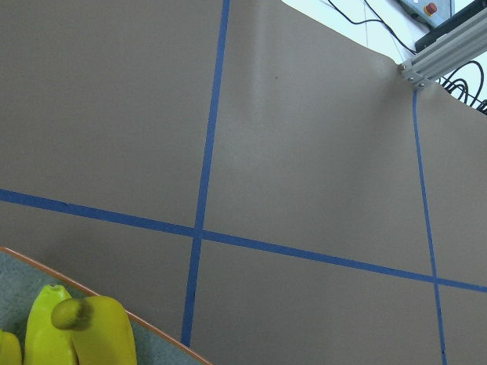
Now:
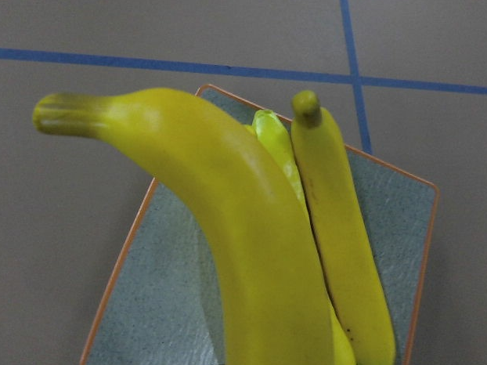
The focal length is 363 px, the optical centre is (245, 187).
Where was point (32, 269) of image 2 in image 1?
out of view
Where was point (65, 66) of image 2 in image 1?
out of view
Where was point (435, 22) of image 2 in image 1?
[287, 187]
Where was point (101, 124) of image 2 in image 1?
out of view
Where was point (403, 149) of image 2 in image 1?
[227, 309]
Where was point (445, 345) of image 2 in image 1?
out of view
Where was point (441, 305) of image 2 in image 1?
out of view
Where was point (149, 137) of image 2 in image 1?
out of view
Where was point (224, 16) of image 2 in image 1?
[75, 151]
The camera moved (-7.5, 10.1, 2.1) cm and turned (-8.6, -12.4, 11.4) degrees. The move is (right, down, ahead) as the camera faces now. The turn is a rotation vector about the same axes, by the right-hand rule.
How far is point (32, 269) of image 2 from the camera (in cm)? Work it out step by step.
Match in image 1: out of view, so can't triangulate
Depth by eye ≈ 26.6 cm
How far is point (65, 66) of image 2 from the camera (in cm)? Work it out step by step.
Match in image 1: out of view, so can't triangulate
Depth by eye ≈ 30.5 cm
